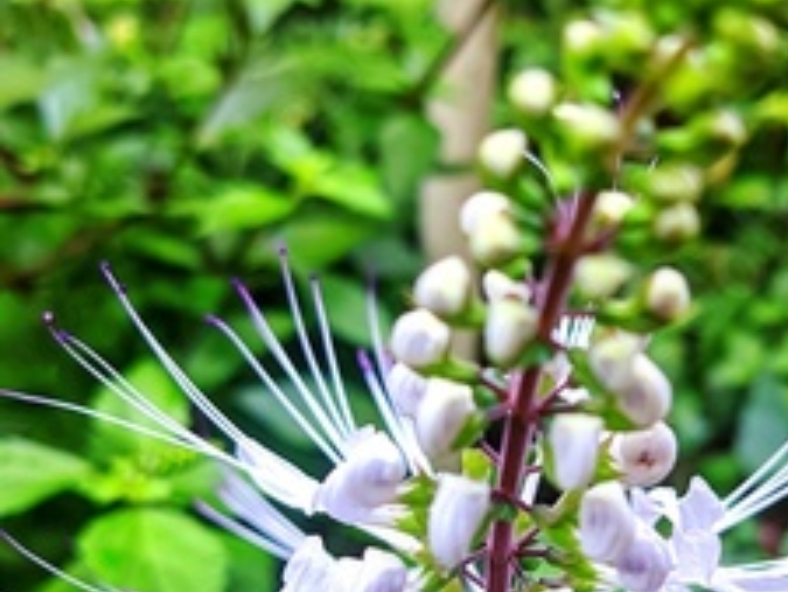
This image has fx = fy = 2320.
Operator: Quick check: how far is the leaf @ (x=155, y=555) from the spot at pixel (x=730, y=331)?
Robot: about 26.0 cm
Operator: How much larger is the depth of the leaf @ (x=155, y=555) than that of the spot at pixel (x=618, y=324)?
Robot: about 11.8 cm
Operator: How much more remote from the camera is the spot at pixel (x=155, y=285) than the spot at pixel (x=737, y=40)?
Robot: about 26.5 cm
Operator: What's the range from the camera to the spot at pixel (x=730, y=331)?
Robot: about 74.1 cm
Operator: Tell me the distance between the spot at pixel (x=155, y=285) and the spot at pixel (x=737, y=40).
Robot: about 29.9 cm
